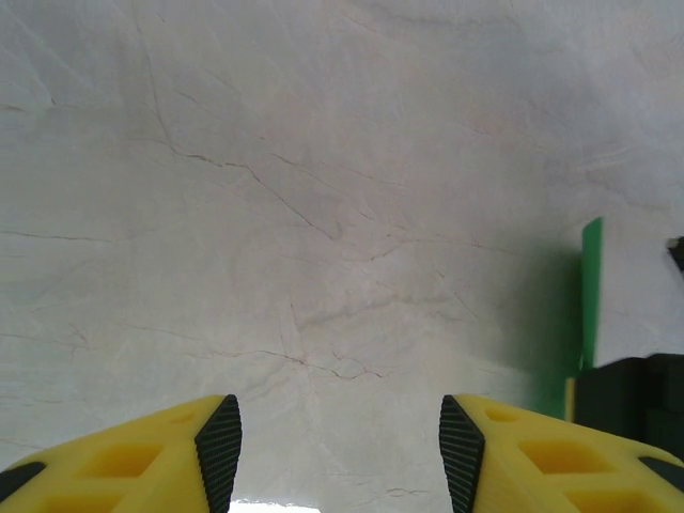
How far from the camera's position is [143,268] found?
182 millimetres

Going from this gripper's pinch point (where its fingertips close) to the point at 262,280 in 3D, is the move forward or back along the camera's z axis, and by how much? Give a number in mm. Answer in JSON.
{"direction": "forward", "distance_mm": 116}

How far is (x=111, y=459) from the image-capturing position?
6.8 centimetres

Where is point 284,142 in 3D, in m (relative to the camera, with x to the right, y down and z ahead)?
(-0.027, -0.060, 0.219)

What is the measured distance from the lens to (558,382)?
1.065 ft

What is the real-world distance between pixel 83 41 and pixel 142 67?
24mm

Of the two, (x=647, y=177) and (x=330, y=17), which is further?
(x=647, y=177)

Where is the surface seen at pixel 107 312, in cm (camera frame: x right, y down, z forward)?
(-9.6, 2.3, 17.4)

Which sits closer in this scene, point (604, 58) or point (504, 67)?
point (504, 67)

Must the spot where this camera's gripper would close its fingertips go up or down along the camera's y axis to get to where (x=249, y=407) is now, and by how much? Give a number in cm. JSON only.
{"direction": "down", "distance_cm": 3.7}

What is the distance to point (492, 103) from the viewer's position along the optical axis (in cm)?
30.2

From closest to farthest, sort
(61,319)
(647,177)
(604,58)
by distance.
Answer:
(61,319) < (604,58) < (647,177)

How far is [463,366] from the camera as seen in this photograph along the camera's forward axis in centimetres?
27.4

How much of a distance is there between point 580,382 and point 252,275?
185 millimetres

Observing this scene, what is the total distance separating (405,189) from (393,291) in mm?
63

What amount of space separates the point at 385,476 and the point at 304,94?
219 mm

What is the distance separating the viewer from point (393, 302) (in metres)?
0.249

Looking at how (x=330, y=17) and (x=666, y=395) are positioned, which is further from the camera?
(x=330, y=17)

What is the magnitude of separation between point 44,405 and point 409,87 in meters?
0.252

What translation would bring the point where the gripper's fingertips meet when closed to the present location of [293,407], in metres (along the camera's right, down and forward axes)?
(-0.023, 0.041, 0.121)

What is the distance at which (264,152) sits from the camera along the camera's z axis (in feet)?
0.700

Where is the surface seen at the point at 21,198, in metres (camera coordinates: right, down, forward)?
(-0.122, -0.023, 0.162)

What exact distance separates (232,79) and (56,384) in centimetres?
15.6

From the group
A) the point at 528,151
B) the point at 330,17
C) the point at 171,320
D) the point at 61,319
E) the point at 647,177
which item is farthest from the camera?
the point at 647,177

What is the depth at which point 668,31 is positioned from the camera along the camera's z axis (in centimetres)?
45.3

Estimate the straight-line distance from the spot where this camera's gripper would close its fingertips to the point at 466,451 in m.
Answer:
0.028

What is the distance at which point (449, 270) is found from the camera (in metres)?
0.273
